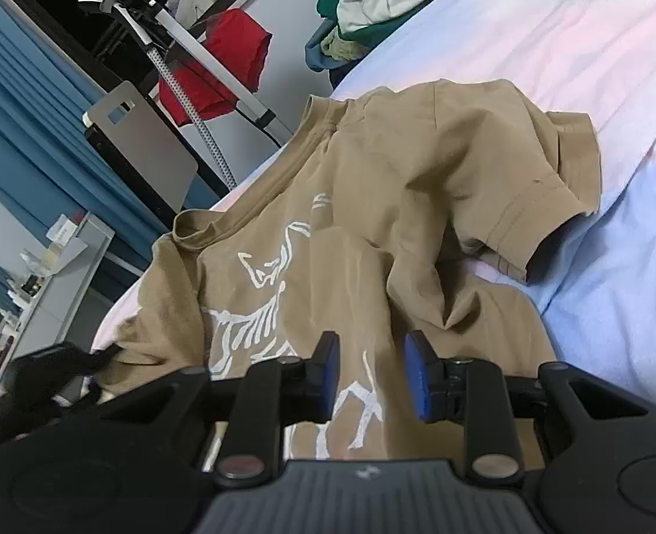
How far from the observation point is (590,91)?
0.759ft

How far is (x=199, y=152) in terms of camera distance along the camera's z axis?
53.99 inches

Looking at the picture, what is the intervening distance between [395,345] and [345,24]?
3.374ft

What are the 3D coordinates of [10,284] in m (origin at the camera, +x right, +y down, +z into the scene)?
(-1.325, 0.095, 1.455)

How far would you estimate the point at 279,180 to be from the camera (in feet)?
1.45

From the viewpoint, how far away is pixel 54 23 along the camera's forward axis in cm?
142.9

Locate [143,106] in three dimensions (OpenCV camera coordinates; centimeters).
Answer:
(-53.1, -44.1, 109.2)

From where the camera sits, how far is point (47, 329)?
1.24 metres

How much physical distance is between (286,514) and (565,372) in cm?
6.5

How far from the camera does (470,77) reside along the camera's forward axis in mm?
333

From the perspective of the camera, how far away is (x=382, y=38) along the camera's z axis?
3.225 feet

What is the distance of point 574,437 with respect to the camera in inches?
2.33

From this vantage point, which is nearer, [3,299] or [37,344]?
[37,344]

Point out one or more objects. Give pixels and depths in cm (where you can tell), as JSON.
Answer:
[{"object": "red garment", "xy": [244, 47], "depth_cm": 112.3}, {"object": "cluttered desk", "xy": [35, 297]}, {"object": "tan T-shirt", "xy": [392, 215]}]

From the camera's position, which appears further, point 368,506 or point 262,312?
point 262,312

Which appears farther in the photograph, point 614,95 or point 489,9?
point 489,9

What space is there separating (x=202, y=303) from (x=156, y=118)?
0.92 meters

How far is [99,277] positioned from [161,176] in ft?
3.71
